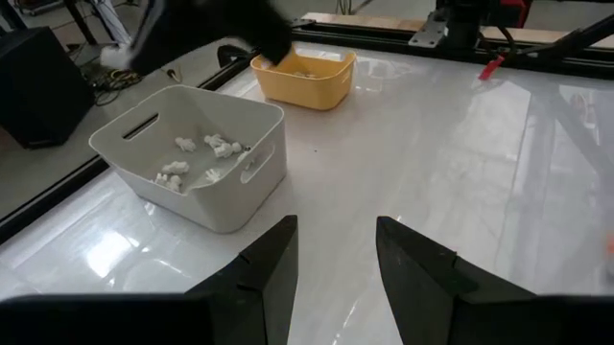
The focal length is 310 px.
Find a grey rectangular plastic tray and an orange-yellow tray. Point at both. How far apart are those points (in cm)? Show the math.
Grey rectangular plastic tray: pixel (192, 152), depth ≈ 42.9 cm
Orange-yellow tray: pixel (302, 79), depth ≈ 44.0 cm
Gap across the image ≈ 18.5 cm
Depth gap = 44.0 − 42.9 = 1.1 cm
Straight-line distance = √(gap across the image² + depth gap²) = √(18.5² + 1.1²) = 18.5 cm
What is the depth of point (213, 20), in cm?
15.9
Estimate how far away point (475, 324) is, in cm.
5.3
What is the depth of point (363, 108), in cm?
47.0
